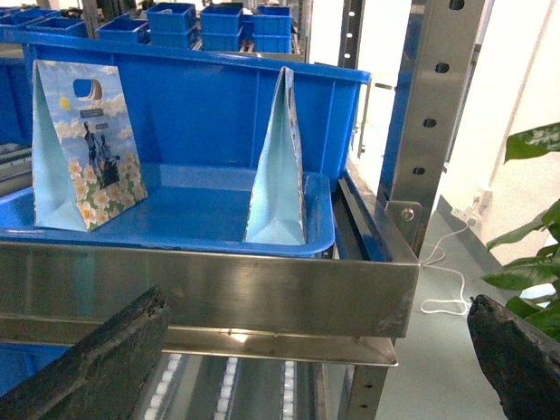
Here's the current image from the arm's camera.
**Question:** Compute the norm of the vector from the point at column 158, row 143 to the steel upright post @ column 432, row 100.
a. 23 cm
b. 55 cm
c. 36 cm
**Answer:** c

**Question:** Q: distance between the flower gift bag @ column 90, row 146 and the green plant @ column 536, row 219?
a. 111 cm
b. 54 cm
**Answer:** a

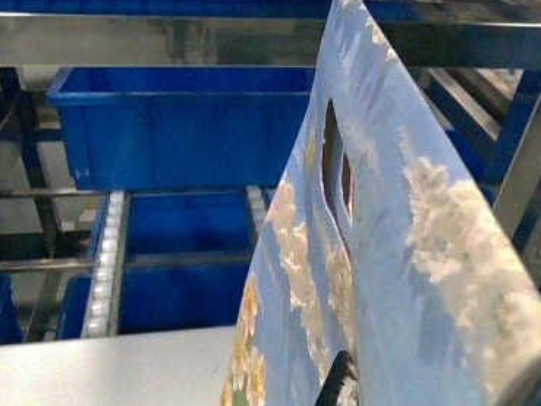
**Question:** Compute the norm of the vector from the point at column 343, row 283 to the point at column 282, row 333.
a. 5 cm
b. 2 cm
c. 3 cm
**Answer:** a

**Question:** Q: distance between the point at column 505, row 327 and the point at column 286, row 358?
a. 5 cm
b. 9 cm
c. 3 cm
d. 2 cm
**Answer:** b

